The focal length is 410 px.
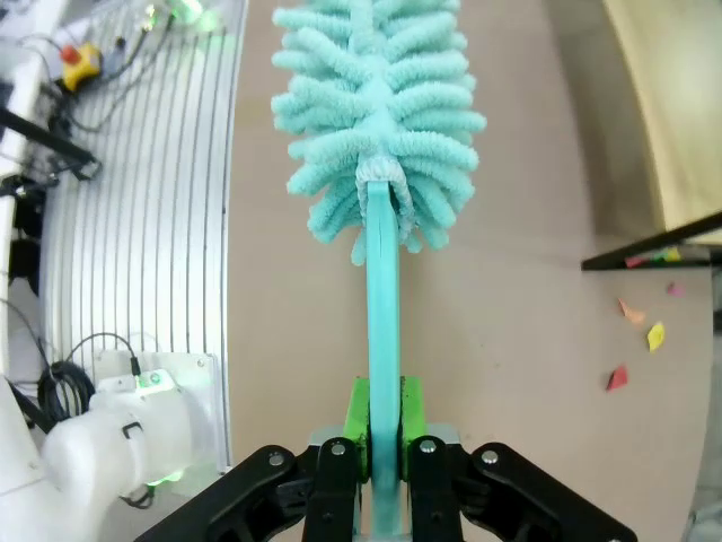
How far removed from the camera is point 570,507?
74mm

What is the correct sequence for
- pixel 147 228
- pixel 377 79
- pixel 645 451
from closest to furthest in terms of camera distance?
pixel 377 79 < pixel 645 451 < pixel 147 228

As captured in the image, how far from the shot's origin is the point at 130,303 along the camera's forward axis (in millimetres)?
608

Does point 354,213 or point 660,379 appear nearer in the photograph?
point 354,213

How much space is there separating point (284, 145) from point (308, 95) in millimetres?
346

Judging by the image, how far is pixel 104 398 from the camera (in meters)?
0.518

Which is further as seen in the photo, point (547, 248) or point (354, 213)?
point (547, 248)

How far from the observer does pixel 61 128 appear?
0.640 meters

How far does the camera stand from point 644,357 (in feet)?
1.243

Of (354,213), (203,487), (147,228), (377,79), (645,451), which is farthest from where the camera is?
(147,228)

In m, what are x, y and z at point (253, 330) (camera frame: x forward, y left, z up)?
(0.432, 0.116, -0.054)

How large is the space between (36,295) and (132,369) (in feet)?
1.088

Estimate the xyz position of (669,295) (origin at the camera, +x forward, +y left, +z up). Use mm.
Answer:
(380, -363, -17)

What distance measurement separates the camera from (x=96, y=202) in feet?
2.071

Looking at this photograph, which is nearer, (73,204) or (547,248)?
(547,248)

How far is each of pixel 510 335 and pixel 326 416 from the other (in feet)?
0.691

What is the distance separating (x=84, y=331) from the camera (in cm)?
61.7

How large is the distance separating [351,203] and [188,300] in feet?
1.751

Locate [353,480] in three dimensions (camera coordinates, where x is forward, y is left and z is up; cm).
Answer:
(9.2, 0.2, -4.9)

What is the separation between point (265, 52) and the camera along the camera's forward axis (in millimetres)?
459

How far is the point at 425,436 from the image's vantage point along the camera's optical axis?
109 mm

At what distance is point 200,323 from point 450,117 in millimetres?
553

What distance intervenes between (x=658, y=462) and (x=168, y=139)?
87.5 centimetres
